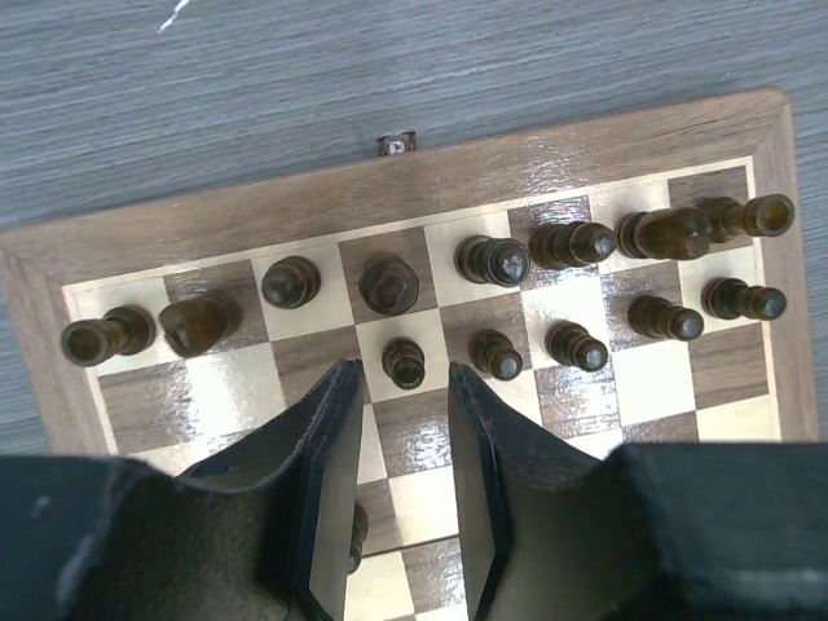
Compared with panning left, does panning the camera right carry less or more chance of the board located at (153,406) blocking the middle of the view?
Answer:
Less.
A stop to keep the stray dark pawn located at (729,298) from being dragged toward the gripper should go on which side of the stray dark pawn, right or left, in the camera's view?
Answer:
Left.
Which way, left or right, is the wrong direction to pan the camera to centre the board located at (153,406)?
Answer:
Right.
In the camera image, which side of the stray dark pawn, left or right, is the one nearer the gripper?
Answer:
Left.
